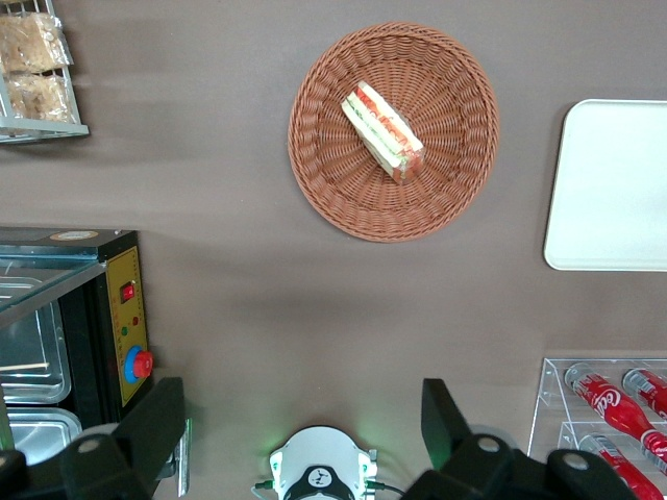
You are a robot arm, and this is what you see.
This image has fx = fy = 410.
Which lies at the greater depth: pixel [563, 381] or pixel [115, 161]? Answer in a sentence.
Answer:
Seen from the camera, of pixel [563, 381] and pixel [115, 161] the further one is pixel [563, 381].
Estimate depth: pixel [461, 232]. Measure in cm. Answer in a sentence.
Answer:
From where the picture was taken, pixel [461, 232] is about 65.5 centimeters away.
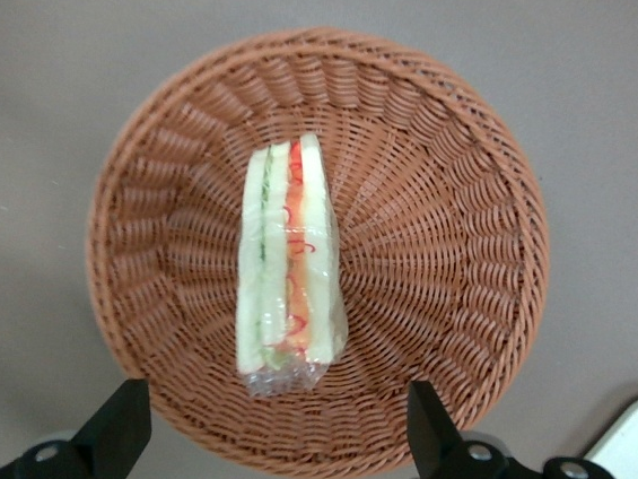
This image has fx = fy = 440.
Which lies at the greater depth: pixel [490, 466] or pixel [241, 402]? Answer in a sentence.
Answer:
Seen from the camera, of pixel [490, 466] and pixel [241, 402] the further one is pixel [241, 402].
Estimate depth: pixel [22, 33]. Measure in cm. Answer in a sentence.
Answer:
From where the picture was taken, pixel [22, 33] is about 31.3 centimeters away.
